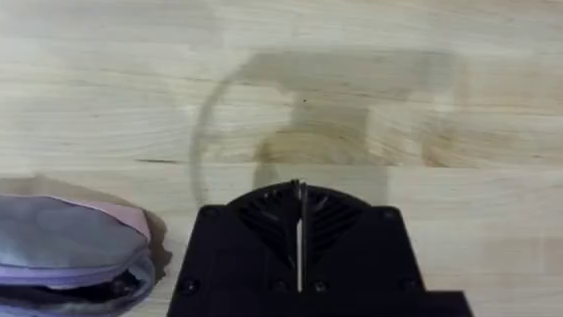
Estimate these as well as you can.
What's the z-distance of pixel (509, 270) from the camera? Answer in cm. Format: JSON -> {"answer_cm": 30.9}
distance from camera to pixel (217, 40)? Answer in cm. Format: JSON -> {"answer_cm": 28.3}
camera to pixel (488, 39) distance pls
Answer in cm. Format: JSON -> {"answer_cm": 28.6}
Estimate, in the real 3D scene, the distance from pixel (217, 200) to pixel (168, 219). Answer in cm. Format: JSON -> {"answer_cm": 4.2}
From the camera, how far is pixel (168, 219)? Answer in cm. Format: JSON -> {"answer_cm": 29.8}
Guess how far pixel (474, 115) is from the lens. Answer in cm. Format: JSON -> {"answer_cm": 29.2}
